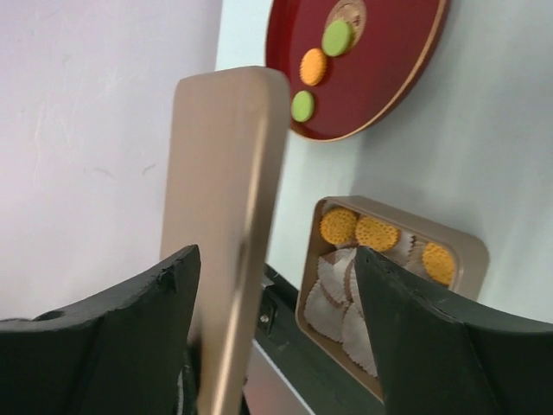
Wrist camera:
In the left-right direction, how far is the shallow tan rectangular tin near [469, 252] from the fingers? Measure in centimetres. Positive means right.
16.4
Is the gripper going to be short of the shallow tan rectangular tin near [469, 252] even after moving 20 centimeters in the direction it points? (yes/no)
no
